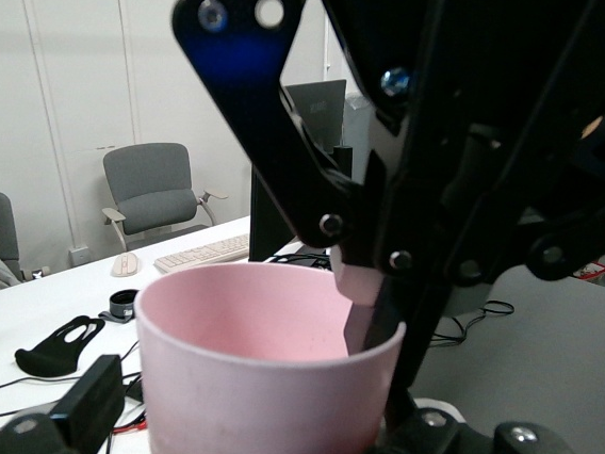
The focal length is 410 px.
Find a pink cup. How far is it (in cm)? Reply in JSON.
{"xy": [257, 389], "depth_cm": 8.9}
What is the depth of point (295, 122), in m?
0.096
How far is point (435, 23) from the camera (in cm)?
8.2
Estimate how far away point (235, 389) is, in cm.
9.0
